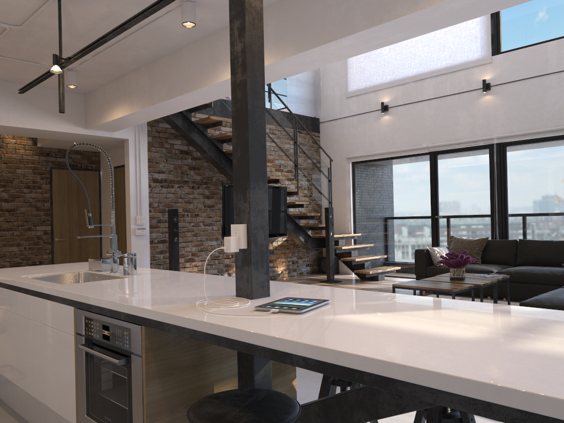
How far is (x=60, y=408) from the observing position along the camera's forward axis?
2.38 metres

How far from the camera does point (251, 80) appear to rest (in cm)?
192

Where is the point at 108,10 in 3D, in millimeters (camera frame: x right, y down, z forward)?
(-1339, -1610, 3774)

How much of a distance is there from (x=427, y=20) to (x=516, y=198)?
468cm

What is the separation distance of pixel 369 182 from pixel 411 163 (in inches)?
33.8

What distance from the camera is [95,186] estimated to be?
8011 millimetres

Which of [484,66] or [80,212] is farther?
[80,212]

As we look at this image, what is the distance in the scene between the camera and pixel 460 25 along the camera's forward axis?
7344 mm

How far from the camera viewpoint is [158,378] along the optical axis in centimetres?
183

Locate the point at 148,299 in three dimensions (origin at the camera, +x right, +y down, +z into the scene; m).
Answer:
(-0.53, 0.32, 1.96)

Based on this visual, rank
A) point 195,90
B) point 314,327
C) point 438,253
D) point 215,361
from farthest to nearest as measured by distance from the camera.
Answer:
point 438,253, point 195,90, point 215,361, point 314,327

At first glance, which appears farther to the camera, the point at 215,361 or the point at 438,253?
the point at 438,253

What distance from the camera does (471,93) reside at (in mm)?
7248

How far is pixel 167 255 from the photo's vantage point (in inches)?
274

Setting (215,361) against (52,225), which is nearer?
(215,361)

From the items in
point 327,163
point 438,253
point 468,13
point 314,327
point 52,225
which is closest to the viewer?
point 314,327

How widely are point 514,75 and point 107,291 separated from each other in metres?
6.53

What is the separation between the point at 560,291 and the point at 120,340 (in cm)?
358

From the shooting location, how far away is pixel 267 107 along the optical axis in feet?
23.1

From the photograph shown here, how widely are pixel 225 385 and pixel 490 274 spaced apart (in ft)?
13.6

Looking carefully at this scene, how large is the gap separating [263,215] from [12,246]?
648 centimetres

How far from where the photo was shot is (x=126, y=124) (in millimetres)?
5896

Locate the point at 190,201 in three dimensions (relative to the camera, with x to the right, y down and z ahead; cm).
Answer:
(-135, -25, 725)
